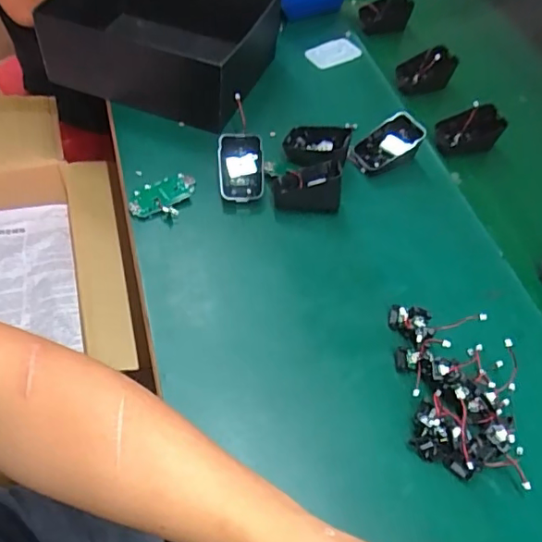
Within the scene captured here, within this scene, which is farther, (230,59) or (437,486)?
(230,59)

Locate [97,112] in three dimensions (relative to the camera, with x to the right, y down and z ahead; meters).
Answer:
(-0.282, -0.253, 0.851)

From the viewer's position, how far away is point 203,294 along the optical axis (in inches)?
19.11

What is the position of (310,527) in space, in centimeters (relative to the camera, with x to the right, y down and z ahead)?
(2.4, 16.1, 32.3)

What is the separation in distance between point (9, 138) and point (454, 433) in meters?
0.69

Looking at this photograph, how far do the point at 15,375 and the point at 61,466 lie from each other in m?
0.07

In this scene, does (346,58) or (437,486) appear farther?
(346,58)

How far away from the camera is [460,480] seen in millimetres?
400

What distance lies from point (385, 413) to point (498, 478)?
0.09 meters

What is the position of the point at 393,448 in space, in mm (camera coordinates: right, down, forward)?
(93, 138, 411)

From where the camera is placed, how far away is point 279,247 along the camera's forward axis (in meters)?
0.53

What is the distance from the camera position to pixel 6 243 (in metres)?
0.74

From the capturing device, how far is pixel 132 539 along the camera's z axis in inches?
19.12

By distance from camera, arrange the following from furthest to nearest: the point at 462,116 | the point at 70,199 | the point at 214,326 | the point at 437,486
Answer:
the point at 70,199
the point at 462,116
the point at 214,326
the point at 437,486

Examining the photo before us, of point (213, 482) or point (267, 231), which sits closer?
point (213, 482)

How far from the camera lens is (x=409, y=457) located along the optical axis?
408 mm

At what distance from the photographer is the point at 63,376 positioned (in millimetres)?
329

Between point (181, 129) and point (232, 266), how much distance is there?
0.665ft

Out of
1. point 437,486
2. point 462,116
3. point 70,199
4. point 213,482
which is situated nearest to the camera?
point 213,482

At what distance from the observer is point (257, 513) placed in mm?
318

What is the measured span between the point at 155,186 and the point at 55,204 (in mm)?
305

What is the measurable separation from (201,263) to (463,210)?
272 millimetres

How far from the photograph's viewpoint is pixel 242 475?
1.108 ft
